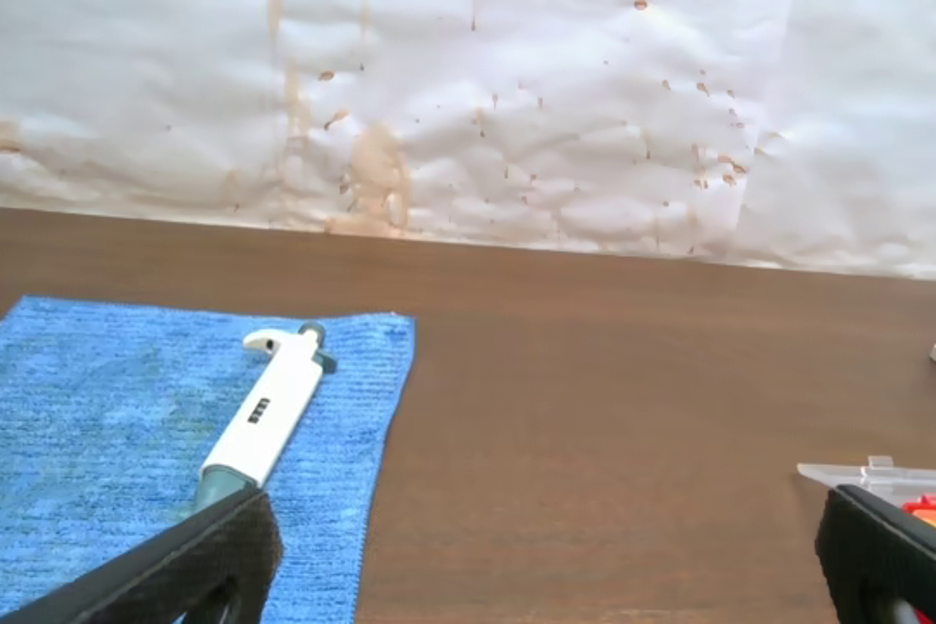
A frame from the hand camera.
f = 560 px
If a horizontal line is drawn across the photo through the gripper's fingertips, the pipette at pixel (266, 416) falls above it.
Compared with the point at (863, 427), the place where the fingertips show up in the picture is lower.
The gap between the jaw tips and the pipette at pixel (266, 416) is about 27 cm.
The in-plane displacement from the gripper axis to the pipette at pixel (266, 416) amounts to 16 cm to the left and 12 cm down.
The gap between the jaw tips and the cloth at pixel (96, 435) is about 34 cm.
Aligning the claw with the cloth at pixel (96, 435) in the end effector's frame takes 26 cm to the left and 13 cm down.
